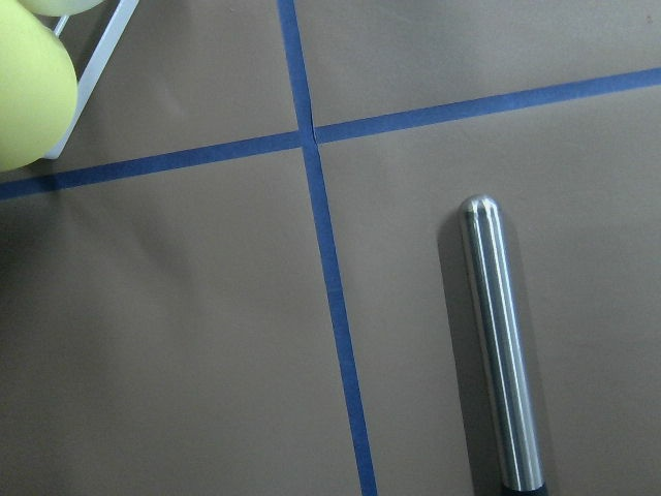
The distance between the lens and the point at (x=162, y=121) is 11 in.
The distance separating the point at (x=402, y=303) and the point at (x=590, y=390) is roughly 5 in.
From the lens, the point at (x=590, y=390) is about 12 in away.
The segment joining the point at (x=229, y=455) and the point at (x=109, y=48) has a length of 10 in.
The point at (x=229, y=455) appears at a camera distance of 12 in.
